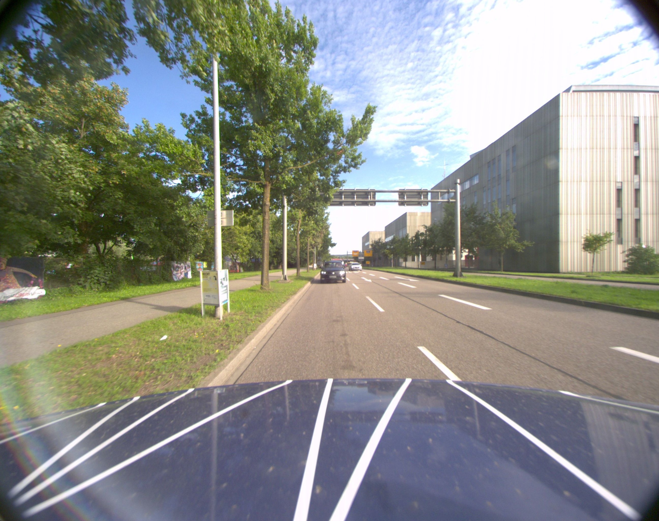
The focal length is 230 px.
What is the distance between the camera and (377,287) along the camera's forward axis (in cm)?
1412

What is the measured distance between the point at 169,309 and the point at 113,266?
839 centimetres

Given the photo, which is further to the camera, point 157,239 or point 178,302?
point 157,239

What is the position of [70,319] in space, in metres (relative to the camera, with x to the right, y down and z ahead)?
(-6.98, 1.51, 6.20)

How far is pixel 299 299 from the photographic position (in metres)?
10.4

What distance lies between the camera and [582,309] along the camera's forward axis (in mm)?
6999

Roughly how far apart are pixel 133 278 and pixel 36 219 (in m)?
9.23

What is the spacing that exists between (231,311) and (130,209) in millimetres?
8356

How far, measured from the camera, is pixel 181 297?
389 inches

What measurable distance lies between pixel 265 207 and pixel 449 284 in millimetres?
12034

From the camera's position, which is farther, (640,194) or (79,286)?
(640,194)

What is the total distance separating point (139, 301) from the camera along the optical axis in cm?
878

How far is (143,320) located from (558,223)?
4301 centimetres

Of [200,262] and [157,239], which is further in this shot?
[200,262]

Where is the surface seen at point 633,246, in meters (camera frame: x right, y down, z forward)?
(34.31, -1.83, 26.22)

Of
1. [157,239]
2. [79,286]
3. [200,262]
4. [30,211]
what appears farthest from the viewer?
[200,262]

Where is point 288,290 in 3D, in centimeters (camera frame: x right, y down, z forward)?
(-213, 138, 1177)

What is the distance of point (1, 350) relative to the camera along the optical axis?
4.15m

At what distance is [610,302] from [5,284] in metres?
19.8

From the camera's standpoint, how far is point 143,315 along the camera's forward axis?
6758 millimetres

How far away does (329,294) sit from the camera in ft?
37.4

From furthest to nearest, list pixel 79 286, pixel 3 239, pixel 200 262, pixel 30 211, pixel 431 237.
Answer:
pixel 431 237 → pixel 200 262 → pixel 79 286 → pixel 30 211 → pixel 3 239

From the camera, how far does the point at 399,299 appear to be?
32.1ft
